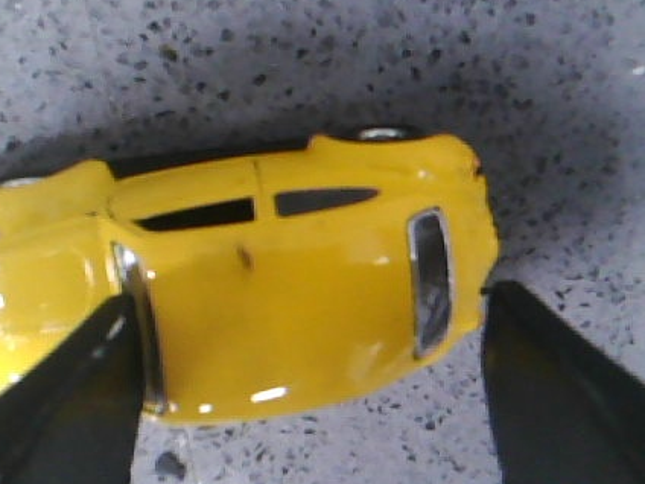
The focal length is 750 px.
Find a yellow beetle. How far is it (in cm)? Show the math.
Position in the image: (297, 277)
Endpoints: (206, 160), (235, 419)
Size in the image = sqrt((235 - 206)^2 + (419 - 160)^2) = 261 px
True size: about 4.0 cm
Depth = focal length * true size / size in the image = 750 * 4.0 / 261 = 11.5 cm
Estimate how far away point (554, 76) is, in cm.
15.9
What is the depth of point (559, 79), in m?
0.159
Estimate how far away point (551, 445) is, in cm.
8.9
